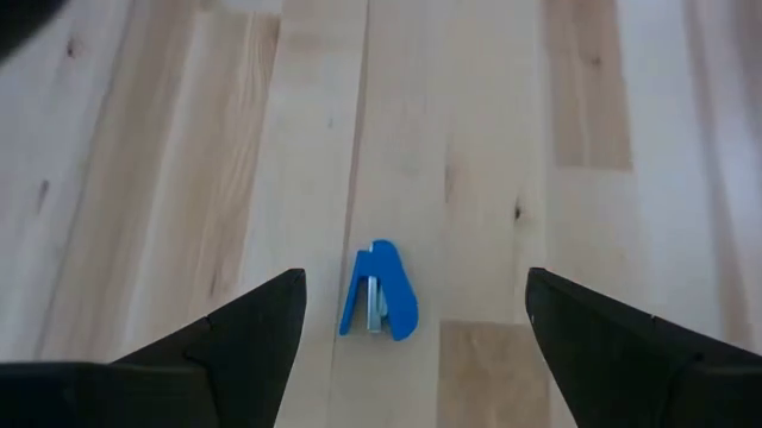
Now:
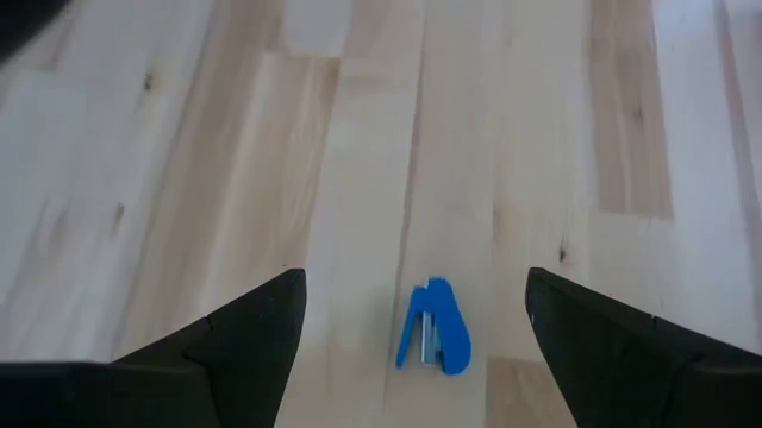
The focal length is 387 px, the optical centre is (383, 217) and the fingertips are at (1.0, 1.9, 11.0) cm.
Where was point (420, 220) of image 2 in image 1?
[368, 182]
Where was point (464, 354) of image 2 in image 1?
[412, 319]
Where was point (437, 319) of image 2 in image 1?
[383, 283]
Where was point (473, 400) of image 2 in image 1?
[423, 365]
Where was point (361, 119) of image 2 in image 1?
[304, 80]
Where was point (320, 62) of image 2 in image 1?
[259, 21]
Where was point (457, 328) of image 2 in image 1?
[404, 292]
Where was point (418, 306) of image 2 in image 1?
[362, 270]
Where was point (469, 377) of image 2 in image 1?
[417, 342]
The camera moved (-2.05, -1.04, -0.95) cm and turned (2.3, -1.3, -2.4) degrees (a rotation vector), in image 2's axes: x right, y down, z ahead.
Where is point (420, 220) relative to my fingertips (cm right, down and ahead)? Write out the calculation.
In image 1: (368, 182)
Lens distortion: small
With the camera's turn undone = (368, 182) rotated by (-2.3, 1.3, 2.4) degrees = (378, 197)
Shift in x = 378 − 420 = -42 px
Pixels from centre = 378 − 383 = -5 px
Depth = (focal length × move right − pixels from centre × move ahead) ÷ shift = (387 × (-2.05) − (-5) × (-0.95)) ÷ (-42) = (-793.35 − 4.75) ÷ (-42) = -798.1 ÷ (-42) = 19.0 cm
Right of the camera = (x − centre x) × depth ÷ focal length = (420 − 383) × 19.0 ÷ 387 = 1.8 cm
Down from the camera = (y − centre y) × depth ÷ focal length = (220 − 217) × 19.0 ÷ 387 = 0.1 cm
From the fingertips = (right, down, depth) − fingertips = (1.8, 0.1, 19.0) − (1.0, 1.9, 11.0) = (0.8, -1.8, 8.0) cm
If I closed now, would that point be between the fingertips? no
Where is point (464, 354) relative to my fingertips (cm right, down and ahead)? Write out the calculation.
In image 1: (412, 319)
Lens distortion: small
With the camera's turn undone = (412, 319) rotated by (-2.3, 1.3, 2.4) degrees = (417, 337)
Shift in x = 417 − 464 = -47 px
Pixels from centre = 417 − 383 = 34 px
Depth = (focal length × move right − pixels from centre × move ahead) ÷ shift = (387 × (-2.05) − 34 × (-0.95)) ÷ (-47) = (-793.35 − (-32.3)) ÷ (-47) = -761.05 ÷ (-47) = 16.2 cm
Right of the camera = (x − centre x) × depth ÷ focal length = (464 − 383) × 16.2 ÷ 387 = 3.4 cm
Down from the camera = (y − centre y) × depth ÷ focal length = (354 − 217) × 16.2 ÷ 387 = 5.7 cm
From the fingertips = (right, down, depth) − fingertips = (3.4, 5.7, 16.2) − (1.0, 1.9, 11.0) = (2.4, 3.8, 5.2) cm
If I closed now, would that point be between the fingertips? no
